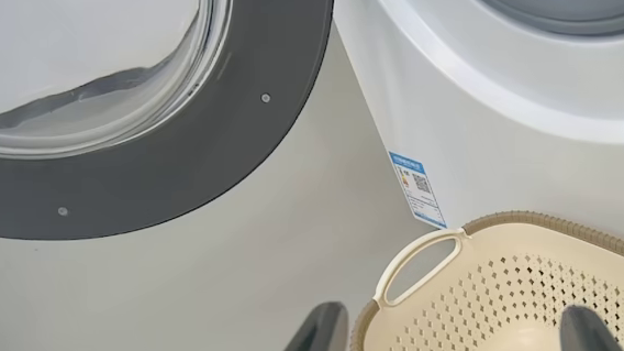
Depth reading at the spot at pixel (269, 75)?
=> 50.6 cm
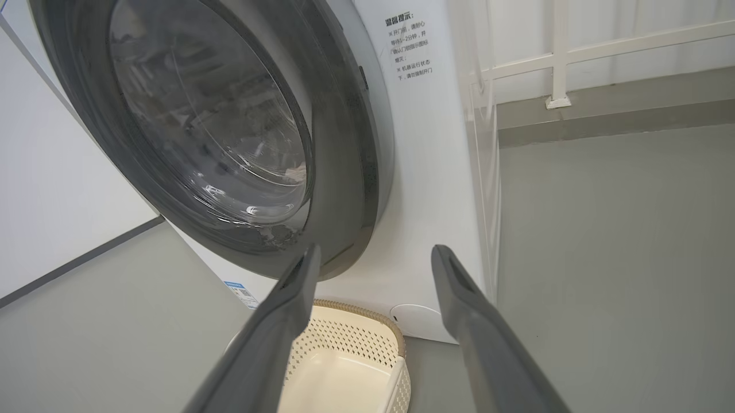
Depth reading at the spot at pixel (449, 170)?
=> 26.4 cm
